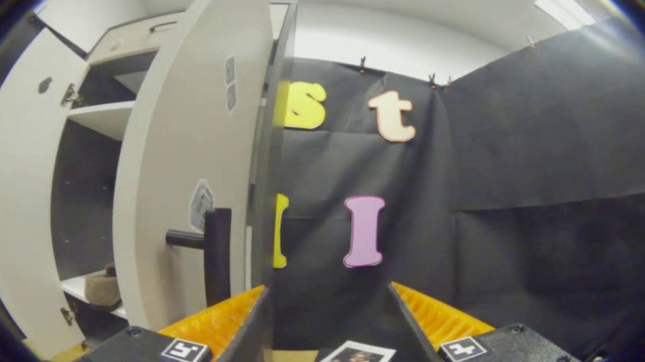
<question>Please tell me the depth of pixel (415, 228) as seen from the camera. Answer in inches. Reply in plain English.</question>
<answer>It's roughly 34.3in from the lens.</answer>
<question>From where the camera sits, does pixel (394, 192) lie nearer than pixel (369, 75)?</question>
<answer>yep</answer>
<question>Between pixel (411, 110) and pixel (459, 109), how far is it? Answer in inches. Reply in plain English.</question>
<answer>Looks like 9.0in.</answer>
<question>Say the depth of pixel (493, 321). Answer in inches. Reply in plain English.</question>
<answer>Close to 24.9in.</answer>
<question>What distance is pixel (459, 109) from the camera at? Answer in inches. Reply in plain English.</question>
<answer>The camera is 36.6in from pixel (459, 109).</answer>
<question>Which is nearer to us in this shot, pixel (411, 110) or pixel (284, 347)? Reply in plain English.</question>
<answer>Pixel (284, 347), by the look of it.</answer>
